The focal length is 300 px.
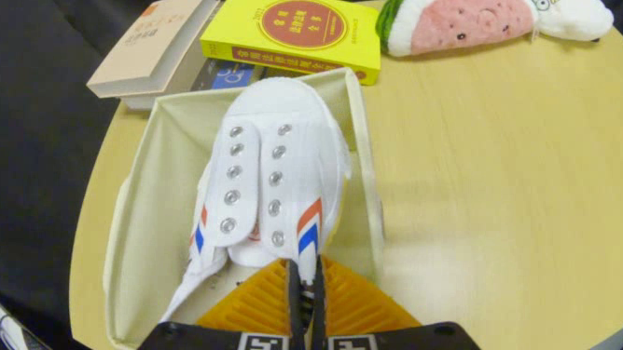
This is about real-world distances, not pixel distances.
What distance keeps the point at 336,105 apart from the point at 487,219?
0.746 feet

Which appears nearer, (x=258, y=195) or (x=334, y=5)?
(x=258, y=195)

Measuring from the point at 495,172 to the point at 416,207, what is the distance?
11.3cm

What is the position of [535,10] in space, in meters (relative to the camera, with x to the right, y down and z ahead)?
(0.400, -0.305, 0.333)

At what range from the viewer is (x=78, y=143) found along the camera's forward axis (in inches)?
27.08

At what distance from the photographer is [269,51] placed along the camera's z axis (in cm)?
36.9

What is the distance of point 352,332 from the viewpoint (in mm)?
89

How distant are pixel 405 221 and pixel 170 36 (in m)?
0.431

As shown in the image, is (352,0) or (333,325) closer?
(333,325)

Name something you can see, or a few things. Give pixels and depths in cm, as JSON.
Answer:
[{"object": "tabletop", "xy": [530, 176], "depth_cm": 30.1}, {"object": "beige book", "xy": [152, 45], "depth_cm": 36.8}, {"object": "storage box", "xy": [135, 222], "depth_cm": 21.5}, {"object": "yellow book", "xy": [294, 31], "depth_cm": 38.4}, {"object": "shoe", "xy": [269, 176], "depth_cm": 15.4}, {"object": "watermelon toy", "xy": [461, 12], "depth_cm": 33.2}]

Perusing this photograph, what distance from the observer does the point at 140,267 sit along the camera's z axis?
0.689 ft

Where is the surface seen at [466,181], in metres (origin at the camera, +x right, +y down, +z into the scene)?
(0.183, 0.016, 0.324)

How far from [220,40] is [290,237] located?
344 millimetres

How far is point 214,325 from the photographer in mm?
91

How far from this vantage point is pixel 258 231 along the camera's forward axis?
0.488 feet

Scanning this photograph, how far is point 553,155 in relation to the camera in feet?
0.987

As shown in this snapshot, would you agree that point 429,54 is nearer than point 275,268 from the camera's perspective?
No

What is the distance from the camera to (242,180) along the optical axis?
0.153 m
